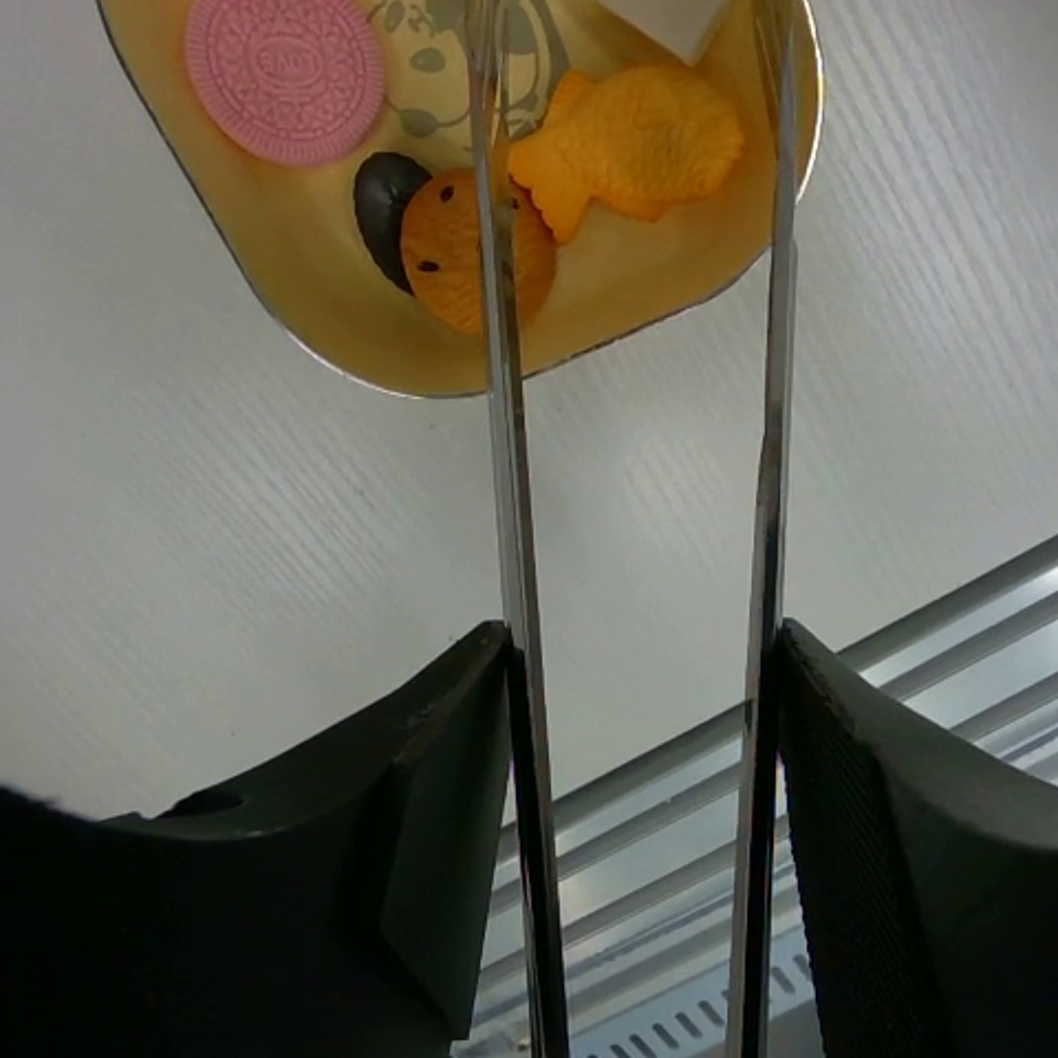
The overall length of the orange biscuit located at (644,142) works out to 0.06 metres.
